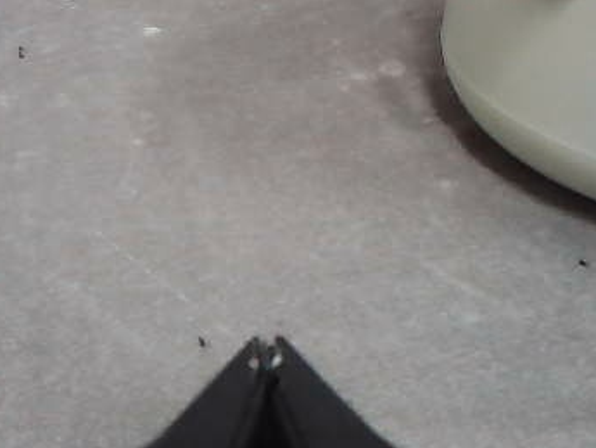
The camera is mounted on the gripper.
Point (254, 277) appears at a camera distance of 0.295 m.
Depth comparison of point (206, 277) and point (69, 168): the farther is point (69, 168).
In camera coordinates, point (0, 21) has a depth of 0.481 m.
Out of point (531, 440) and point (26, 127), closest to the camera is point (531, 440).
